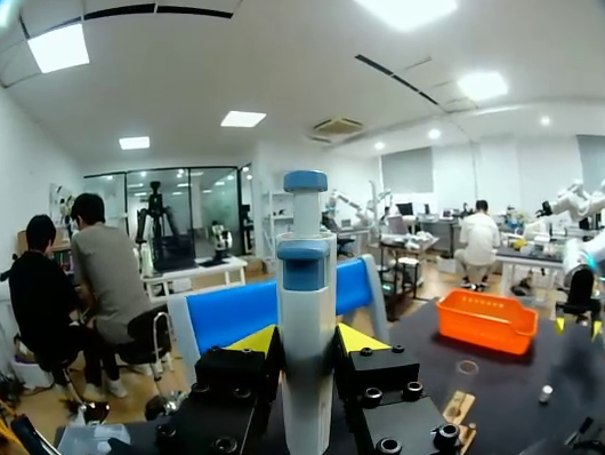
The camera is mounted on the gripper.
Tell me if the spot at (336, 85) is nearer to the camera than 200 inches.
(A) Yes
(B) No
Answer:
A
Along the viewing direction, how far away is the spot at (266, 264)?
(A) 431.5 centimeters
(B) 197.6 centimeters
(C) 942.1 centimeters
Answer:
A
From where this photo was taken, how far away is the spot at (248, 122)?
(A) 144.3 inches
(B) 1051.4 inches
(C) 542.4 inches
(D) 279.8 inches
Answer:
A
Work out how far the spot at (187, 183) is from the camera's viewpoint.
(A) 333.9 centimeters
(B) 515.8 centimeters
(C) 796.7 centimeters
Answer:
B
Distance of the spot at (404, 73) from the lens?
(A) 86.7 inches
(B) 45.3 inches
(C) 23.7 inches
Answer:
A
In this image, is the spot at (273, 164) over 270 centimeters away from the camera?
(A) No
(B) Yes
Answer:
B
